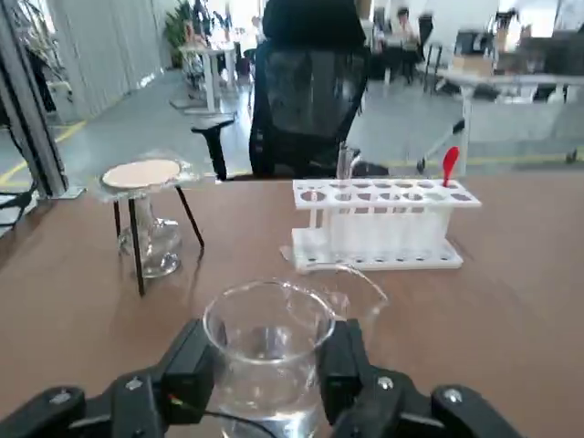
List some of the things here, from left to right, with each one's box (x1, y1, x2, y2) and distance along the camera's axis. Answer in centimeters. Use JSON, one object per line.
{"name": "clear glass flask", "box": [119, 196, 181, 278], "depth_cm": 42.8}
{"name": "green potted plant", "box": [164, 0, 191, 68], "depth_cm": 555.1}
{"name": "white desk", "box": [180, 44, 235, 113], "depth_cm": 421.5}
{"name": "black office chair", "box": [192, 41, 370, 181], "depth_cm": 141.3}
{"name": "white test tube rack", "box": [292, 179, 481, 270], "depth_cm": 44.3}
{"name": "white desk", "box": [382, 35, 402, 47], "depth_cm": 556.9}
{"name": "black office chair", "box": [419, 14, 433, 60], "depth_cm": 532.7}
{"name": "white desk", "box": [437, 68, 584, 175], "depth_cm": 229.8}
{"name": "red plastic spoon", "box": [443, 146, 459, 187], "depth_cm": 45.0}

